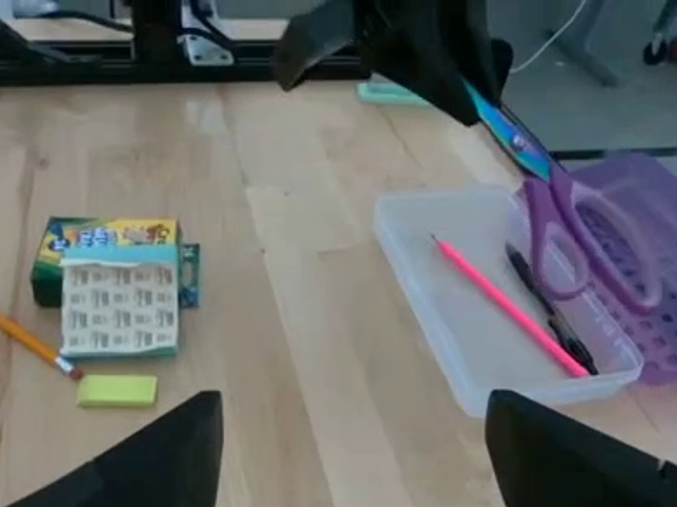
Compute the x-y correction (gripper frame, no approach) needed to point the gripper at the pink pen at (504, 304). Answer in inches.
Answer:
The sideways and vertical offset from the gripper's axis to the pink pen at (504, 304) is 5.9 inches to the right and 3.6 inches down.
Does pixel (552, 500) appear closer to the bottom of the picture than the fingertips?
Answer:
Yes.
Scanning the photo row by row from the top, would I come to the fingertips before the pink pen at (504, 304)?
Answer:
No.
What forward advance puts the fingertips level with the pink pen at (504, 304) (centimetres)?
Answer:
The along-axis distance from the fingertips to the pink pen at (504, 304) works out to 32.0 centimetres.
